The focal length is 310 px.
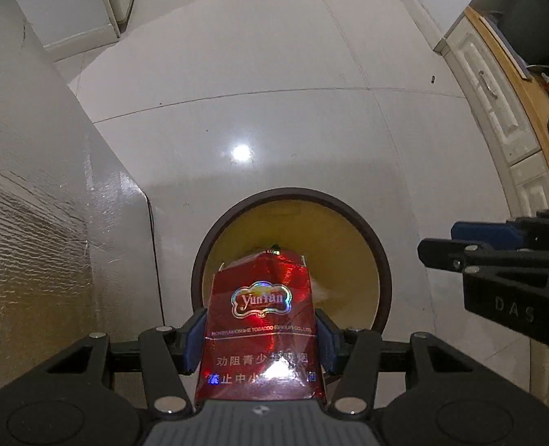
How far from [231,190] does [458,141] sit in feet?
2.27

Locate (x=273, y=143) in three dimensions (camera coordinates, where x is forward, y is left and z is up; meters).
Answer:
(0.690, 0.001, 0.184)

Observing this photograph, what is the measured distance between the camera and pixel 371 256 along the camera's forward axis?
39.5 centimetres

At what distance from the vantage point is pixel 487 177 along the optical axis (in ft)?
2.54

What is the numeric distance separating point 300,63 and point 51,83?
702mm

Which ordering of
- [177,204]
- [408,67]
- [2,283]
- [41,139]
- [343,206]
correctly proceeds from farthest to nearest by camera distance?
[408,67], [177,204], [343,206], [41,139], [2,283]

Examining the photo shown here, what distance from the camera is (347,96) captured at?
75.7 centimetres

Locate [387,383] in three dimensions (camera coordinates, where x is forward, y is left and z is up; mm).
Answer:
(592, -262, -359)

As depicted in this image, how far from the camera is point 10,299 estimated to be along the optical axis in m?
0.12

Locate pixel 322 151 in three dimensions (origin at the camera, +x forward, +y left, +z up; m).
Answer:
(0.702, -0.112, 0.169)

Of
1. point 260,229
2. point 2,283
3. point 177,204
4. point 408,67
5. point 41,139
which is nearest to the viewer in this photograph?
point 2,283

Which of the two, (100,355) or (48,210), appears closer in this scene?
(100,355)

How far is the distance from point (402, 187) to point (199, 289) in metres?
0.58

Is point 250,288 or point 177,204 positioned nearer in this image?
point 250,288

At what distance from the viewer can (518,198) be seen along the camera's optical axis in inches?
28.02

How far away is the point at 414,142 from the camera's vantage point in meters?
0.75

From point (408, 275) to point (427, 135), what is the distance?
0.41m

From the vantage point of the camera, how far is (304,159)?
690 mm

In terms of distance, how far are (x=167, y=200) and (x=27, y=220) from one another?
1.593ft

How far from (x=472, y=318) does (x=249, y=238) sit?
0.64m

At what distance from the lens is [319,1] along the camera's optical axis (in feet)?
2.83

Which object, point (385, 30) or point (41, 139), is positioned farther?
point (385, 30)

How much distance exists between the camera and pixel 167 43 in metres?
0.73
